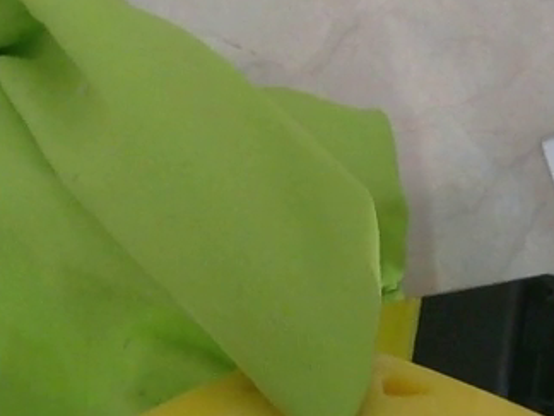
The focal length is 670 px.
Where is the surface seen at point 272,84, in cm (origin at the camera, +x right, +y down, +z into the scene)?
(-0.2, -6.1, 33.1)

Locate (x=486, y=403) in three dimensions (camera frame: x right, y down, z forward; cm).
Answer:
(2.3, 2.1, 7.5)

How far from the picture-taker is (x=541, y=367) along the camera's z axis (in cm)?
22.5

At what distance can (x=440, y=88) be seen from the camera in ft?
1.157

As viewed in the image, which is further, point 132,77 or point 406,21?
point 406,21

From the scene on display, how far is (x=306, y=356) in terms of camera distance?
0.238 ft

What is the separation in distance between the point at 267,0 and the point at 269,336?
11.41 inches

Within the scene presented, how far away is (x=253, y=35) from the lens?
33.3 centimetres

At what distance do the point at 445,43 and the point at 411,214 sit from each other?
0.098m

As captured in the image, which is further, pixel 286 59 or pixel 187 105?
pixel 286 59

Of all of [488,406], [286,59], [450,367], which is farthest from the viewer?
[286,59]

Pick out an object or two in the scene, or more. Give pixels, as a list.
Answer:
- green shorts (55, 237)

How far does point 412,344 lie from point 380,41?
17.2 cm

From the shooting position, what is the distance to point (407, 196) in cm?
34.0

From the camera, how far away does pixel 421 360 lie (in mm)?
243

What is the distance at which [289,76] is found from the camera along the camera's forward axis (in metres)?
0.334

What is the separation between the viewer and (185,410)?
0.251 ft
